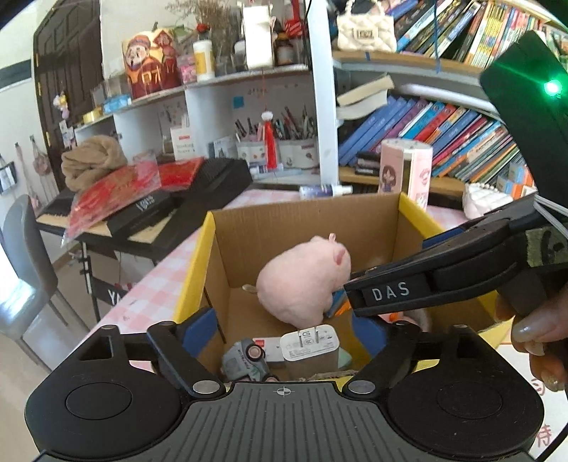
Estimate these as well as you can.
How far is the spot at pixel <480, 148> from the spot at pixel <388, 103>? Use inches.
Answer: ~9.9 inches.
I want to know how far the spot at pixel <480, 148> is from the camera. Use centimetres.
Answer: ~48.0 centimetres.
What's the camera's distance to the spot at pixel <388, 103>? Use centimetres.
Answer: ~52.3 centimetres.
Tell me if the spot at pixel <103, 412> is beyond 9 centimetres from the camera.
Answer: No.
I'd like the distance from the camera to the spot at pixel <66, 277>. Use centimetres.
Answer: ~161.8 centimetres.
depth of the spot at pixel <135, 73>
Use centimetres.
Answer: ~60.7 centimetres.
